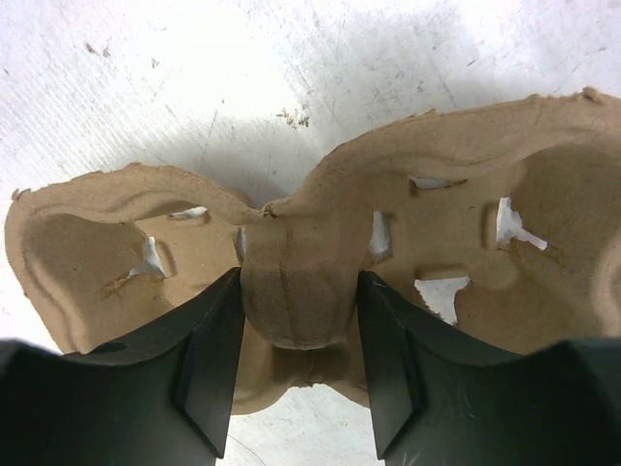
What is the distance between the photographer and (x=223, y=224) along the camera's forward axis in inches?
6.03

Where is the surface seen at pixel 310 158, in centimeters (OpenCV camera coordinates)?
(0.1, -2.8, 14.5)

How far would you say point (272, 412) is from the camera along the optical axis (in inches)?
8.49

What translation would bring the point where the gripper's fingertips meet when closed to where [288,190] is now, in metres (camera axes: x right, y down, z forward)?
(-0.005, -0.035, 0.003)

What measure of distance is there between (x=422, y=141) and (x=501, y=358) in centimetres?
5.7

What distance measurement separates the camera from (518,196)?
5.18 inches

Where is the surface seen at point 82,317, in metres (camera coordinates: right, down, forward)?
(-0.086, 0.033, 0.144)

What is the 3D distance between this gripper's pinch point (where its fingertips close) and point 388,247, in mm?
37

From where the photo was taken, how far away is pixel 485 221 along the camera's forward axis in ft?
0.447

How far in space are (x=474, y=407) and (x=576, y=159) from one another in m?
0.087

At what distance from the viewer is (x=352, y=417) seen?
0.206 metres

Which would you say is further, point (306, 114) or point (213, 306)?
point (306, 114)

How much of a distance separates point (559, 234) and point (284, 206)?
0.089 metres

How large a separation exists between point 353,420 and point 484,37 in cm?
18.9

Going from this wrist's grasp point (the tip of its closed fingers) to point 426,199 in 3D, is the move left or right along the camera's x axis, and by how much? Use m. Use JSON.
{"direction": "right", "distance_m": 0.045}

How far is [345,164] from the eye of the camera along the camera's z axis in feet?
0.350

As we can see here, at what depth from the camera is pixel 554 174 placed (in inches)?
4.55

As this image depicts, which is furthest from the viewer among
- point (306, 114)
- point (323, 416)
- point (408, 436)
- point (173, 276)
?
point (323, 416)

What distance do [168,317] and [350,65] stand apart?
97 mm

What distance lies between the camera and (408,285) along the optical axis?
0.499ft

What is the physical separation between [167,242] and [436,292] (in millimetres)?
117

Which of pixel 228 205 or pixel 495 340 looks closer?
pixel 228 205

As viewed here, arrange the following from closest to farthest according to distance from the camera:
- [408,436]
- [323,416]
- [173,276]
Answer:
[408,436], [173,276], [323,416]

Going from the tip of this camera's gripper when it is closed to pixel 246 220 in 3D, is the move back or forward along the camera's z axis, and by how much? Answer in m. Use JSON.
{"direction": "back", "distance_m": 0.028}

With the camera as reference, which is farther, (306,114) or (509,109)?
(306,114)

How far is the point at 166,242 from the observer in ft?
0.539

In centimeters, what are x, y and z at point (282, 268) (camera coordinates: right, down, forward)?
(-0.8, 1.2, 12.1)
